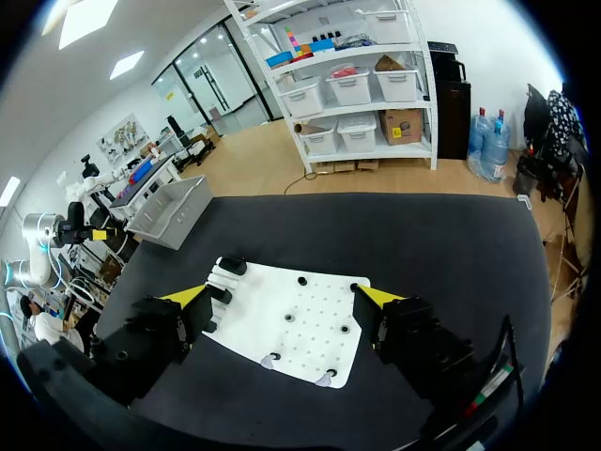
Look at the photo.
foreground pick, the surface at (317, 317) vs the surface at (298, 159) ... the surface at (317, 317)
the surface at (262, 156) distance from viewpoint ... 2.49 metres
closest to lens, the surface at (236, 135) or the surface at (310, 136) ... the surface at (310, 136)
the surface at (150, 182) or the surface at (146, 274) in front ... the surface at (146, 274)
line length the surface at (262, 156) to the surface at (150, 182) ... 1.47 metres
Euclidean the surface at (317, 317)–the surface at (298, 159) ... 2.02 metres
